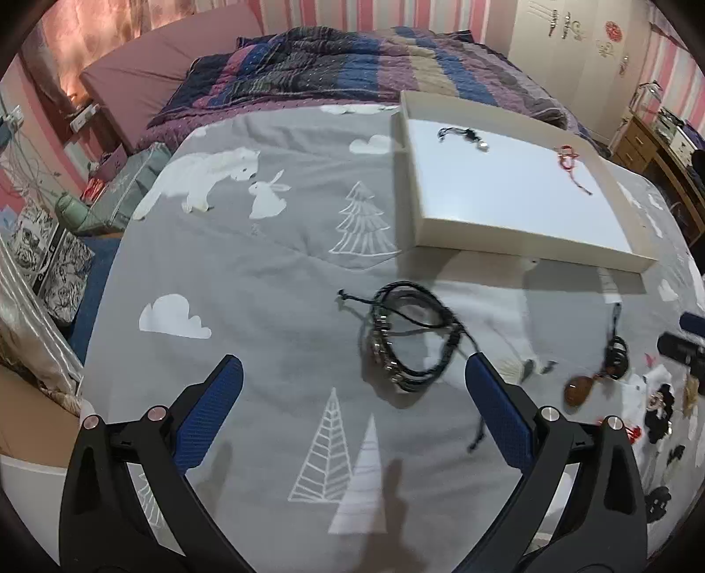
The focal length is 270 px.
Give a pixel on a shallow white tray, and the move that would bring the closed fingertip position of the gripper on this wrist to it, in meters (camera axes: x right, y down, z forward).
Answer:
[529, 249], offset (0.150, -0.061, 0.064)

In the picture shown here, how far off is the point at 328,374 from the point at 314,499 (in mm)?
84

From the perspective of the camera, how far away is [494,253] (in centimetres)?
20.7

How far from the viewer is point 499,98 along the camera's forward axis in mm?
813

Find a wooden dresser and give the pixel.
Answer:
(652, 146)

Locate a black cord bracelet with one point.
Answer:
(463,135)

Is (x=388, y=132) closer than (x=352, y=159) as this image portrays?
No

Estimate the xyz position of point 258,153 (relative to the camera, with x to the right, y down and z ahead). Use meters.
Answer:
(-0.107, -0.146, 0.275)

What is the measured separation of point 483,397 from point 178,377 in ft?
0.63

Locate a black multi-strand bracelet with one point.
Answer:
(410, 335)

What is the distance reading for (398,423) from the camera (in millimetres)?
149

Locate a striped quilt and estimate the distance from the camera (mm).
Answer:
[353, 66], 968 mm

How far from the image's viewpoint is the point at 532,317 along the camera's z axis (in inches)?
7.07

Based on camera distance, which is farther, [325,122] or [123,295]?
[325,122]

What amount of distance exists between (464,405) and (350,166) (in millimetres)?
233

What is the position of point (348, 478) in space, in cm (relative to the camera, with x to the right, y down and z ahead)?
(-0.2, 11.8, 13.3)

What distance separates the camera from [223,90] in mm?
952

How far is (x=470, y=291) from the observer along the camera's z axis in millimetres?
191

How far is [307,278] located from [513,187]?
0.784 feet

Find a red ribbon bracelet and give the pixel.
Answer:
[571, 165]

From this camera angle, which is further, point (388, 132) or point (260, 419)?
point (388, 132)

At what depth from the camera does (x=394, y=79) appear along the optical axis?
34.18 inches

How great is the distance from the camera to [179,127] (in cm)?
85.2
